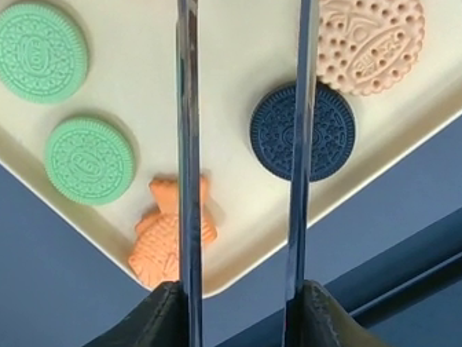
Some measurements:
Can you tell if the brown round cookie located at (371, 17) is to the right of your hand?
Yes

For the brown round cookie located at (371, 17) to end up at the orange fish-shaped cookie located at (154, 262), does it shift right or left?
left

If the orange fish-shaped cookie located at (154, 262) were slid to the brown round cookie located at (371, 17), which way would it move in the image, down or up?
up

